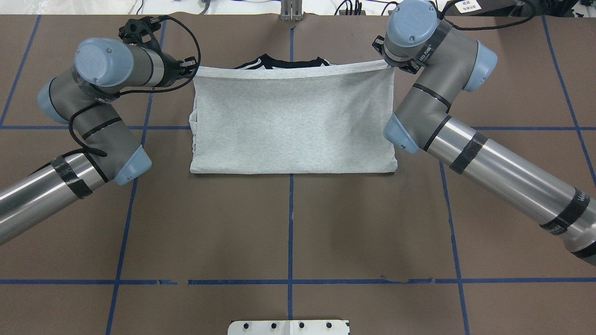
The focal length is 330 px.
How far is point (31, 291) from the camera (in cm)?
73.8
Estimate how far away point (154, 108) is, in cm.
91.8
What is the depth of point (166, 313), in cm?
73.1
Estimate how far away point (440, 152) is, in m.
0.566
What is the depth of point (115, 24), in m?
1.016
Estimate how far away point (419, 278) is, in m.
0.761
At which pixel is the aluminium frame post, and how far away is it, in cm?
(291, 10), 99.1 cm
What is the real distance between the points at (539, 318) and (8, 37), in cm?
162.8
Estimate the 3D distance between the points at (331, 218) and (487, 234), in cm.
38.3
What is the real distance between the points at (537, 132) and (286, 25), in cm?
79.0
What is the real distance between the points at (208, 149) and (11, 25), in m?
0.790
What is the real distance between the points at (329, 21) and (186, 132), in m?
0.562
